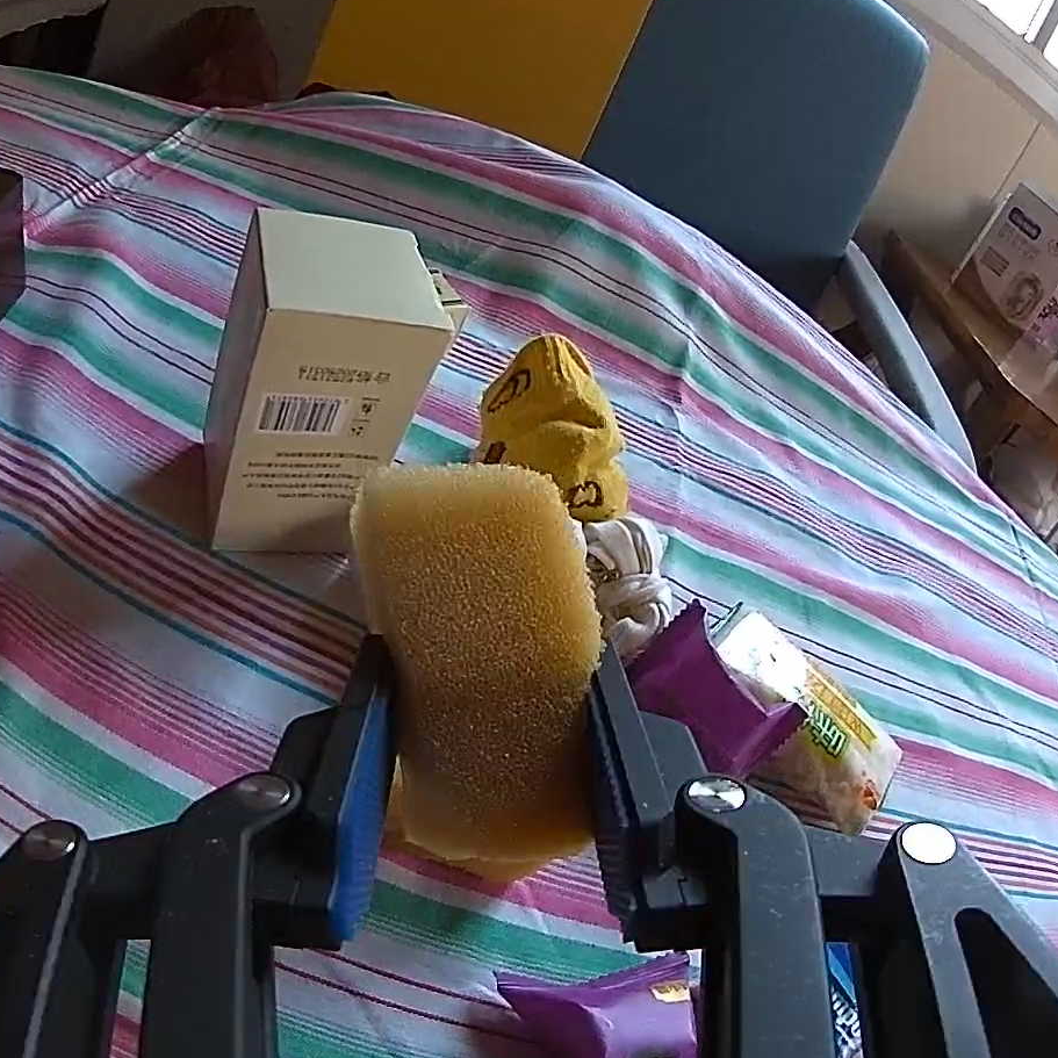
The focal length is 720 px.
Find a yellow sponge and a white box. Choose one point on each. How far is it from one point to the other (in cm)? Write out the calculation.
Yellow sponge: pixel (479, 634), depth ≈ 10.7 cm
White box: pixel (330, 379), depth ≈ 18.1 cm
Offset in the image plane ≈ 6.2 cm
Depth offset = 18.1 − 10.7 = 7.4 cm
Distance = √(offset in the image plane² + depth offset²) = √(6.2² + 7.4²) = 9.7 cm
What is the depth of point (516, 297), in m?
0.38
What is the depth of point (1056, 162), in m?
0.92
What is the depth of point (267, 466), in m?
0.20
